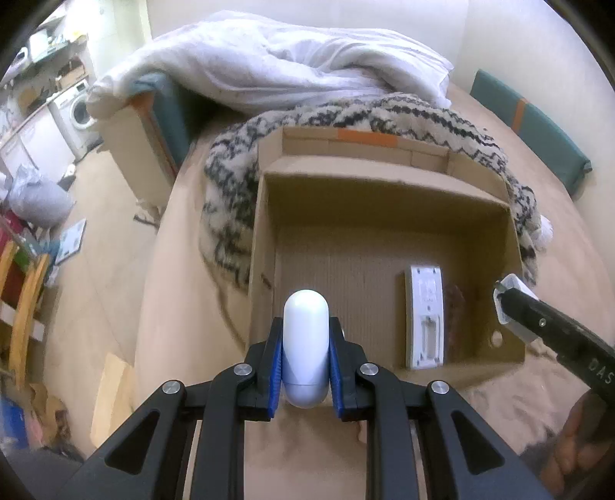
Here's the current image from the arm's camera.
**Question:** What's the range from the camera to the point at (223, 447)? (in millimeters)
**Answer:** The picture puts the point at (223, 447) at a depth of 44 millimeters.

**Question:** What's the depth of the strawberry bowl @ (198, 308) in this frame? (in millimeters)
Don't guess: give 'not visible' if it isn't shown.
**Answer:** not visible

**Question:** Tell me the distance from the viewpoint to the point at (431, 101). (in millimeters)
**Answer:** The camera is separated from the point at (431, 101) by 512 millimeters.

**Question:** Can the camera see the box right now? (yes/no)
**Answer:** Yes

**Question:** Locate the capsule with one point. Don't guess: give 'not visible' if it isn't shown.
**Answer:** (306, 345)

